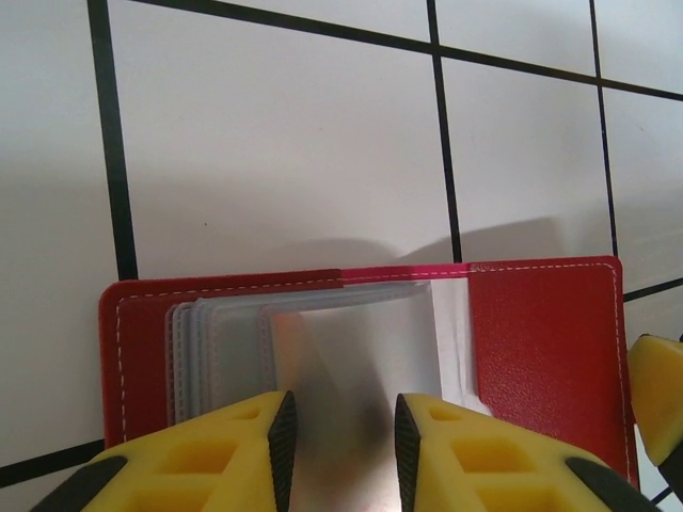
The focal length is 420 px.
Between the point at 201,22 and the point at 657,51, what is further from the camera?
the point at 657,51

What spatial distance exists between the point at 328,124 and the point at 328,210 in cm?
2.5

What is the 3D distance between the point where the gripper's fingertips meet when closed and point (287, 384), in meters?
0.01

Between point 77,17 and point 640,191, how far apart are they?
0.23m

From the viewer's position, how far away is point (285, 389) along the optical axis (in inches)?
3.71

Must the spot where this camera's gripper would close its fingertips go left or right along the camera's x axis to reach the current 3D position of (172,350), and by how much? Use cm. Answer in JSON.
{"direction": "left", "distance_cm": 3.8}

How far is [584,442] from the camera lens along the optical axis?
13.4 cm

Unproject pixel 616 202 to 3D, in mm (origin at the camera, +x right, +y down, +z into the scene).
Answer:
(128, -26, 194)

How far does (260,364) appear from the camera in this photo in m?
0.10

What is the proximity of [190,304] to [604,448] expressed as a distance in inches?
5.41

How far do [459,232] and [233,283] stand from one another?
8.0cm

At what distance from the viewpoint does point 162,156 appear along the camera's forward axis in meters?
0.10

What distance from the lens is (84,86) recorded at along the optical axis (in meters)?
0.09

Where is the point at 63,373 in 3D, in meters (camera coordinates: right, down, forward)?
(-0.057, 0.024, 0.086)

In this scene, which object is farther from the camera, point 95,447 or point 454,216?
point 454,216

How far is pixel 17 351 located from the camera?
83 millimetres

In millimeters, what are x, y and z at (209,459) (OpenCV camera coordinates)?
(-22, 34, 72)

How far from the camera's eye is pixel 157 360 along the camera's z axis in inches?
3.61

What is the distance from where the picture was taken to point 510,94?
159 millimetres

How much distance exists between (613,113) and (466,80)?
0.314 ft

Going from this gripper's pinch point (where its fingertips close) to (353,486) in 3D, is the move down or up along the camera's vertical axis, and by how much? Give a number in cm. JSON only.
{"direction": "down", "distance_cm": 1.7}

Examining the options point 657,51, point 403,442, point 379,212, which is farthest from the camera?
point 657,51

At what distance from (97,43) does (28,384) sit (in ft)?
0.24

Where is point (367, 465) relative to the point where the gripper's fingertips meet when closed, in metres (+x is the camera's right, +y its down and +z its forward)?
(0.005, 0.013, 0.002)

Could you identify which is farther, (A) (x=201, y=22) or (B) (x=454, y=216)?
(B) (x=454, y=216)

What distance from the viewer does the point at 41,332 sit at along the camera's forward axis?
84mm

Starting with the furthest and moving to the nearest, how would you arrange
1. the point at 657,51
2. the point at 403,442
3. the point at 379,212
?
the point at 657,51, the point at 379,212, the point at 403,442
